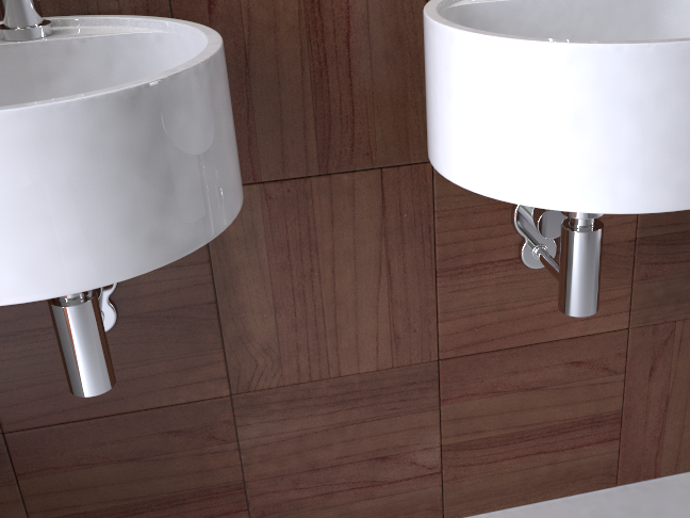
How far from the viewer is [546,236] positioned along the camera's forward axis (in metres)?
1.31

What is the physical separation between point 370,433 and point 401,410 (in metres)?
0.06

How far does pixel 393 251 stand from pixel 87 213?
59 centimetres

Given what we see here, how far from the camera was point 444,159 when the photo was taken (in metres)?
1.04

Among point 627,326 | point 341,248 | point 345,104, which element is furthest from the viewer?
point 627,326

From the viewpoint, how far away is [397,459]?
1.49 meters

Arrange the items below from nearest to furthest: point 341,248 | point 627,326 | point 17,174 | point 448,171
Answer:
1. point 17,174
2. point 448,171
3. point 341,248
4. point 627,326

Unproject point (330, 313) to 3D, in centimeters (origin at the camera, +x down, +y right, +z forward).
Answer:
(8, -2, 136)

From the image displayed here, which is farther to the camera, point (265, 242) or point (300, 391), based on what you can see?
point (300, 391)

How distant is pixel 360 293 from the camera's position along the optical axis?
1361 mm

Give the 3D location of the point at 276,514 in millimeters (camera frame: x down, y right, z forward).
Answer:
(405, -109, 1490)

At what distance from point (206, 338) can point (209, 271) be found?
0.34ft

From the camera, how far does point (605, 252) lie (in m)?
1.41

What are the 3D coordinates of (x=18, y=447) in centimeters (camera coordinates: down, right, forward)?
(27, -46, 136)

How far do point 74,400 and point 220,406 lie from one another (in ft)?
0.67

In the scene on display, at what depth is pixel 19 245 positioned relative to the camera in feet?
2.67

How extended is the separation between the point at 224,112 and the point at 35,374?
0.57m

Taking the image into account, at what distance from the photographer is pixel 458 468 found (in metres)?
1.52

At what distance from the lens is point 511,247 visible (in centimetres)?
138

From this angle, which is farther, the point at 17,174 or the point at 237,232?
the point at 237,232

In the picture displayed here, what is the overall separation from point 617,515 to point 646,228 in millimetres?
497

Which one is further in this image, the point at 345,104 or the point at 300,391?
the point at 300,391

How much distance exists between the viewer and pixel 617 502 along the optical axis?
5.15 feet
